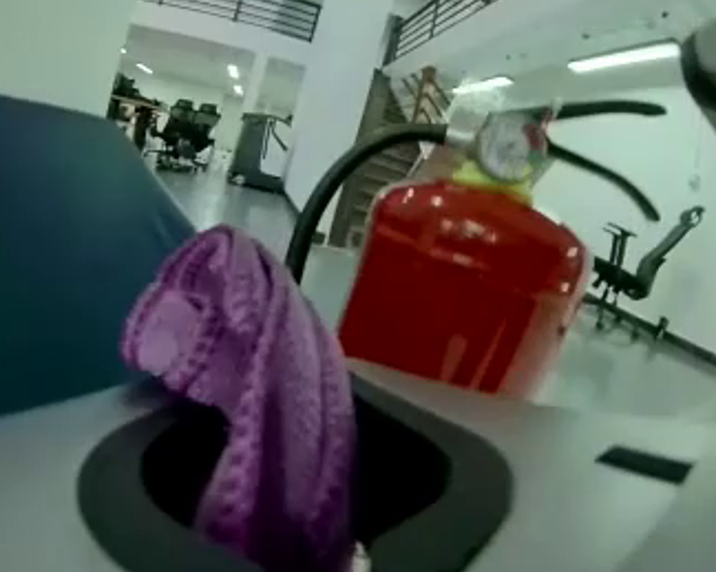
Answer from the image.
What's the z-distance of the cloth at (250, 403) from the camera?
7.4cm.

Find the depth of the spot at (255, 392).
7.4cm.

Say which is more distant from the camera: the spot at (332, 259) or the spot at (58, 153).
The spot at (332, 259).

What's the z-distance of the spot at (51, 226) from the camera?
20.8cm.

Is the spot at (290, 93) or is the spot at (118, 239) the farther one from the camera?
The spot at (290, 93).

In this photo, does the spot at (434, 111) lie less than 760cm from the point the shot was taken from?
Yes.

